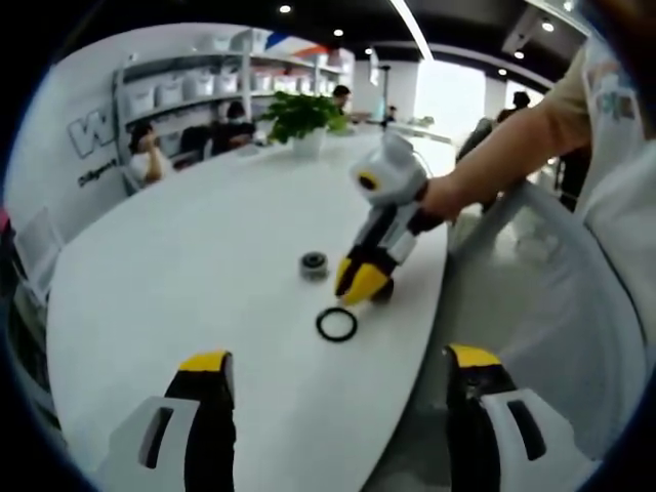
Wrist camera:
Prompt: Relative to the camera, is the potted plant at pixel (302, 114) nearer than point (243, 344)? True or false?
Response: false

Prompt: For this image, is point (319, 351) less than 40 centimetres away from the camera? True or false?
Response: true

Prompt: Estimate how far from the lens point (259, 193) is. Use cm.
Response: 55.1

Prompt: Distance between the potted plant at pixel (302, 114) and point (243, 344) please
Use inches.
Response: 32.0

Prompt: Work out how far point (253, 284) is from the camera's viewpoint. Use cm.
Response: 28.8

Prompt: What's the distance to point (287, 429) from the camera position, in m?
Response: 0.145

